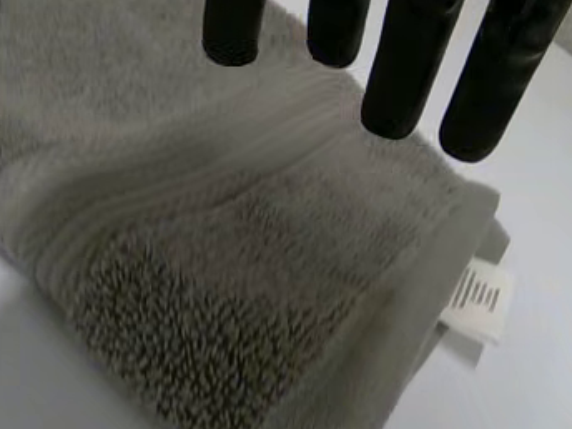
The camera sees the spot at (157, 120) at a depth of 23 cm.
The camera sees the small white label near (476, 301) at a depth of 24 cm.
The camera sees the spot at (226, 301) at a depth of 18 cm.
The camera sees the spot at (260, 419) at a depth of 16 cm.
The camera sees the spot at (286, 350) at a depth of 18 cm.
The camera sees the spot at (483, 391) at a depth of 22 cm.
